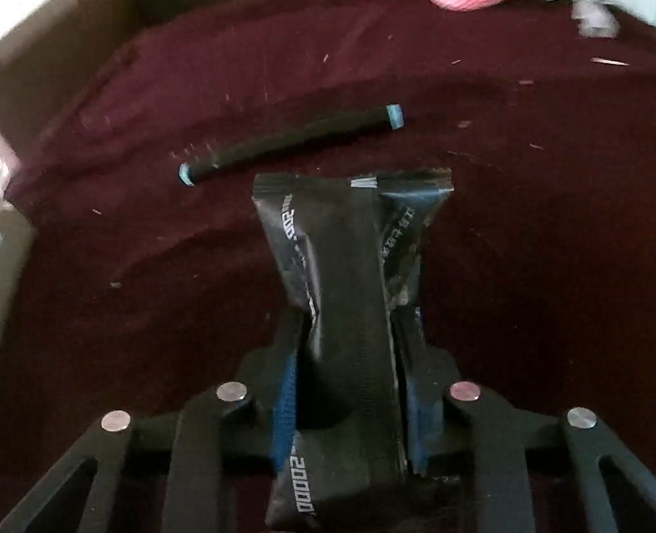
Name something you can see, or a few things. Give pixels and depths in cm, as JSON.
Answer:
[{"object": "maroon tablecloth", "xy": [556, 308], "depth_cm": 13.9}, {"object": "black foil packet", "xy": [347, 283], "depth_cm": 10.3}]

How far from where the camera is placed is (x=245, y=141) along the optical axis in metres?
0.256

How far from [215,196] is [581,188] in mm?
211

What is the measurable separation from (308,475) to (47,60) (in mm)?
1611

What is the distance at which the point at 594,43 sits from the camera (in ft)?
0.681

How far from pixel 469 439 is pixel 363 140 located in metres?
0.188

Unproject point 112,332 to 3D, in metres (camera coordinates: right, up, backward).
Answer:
(-0.128, -0.042, -0.205)

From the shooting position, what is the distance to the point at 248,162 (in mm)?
236

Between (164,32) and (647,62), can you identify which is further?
(164,32)

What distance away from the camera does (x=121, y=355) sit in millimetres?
194

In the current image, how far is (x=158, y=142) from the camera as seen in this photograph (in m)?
0.300

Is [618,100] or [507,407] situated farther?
[618,100]

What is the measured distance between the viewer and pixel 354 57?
276 mm

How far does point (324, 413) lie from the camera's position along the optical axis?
92 mm

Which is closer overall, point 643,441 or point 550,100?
point 643,441

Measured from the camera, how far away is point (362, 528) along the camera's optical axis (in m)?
0.081

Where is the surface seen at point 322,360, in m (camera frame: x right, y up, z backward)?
(-0.002, -0.024, -0.098)

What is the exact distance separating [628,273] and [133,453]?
185 millimetres
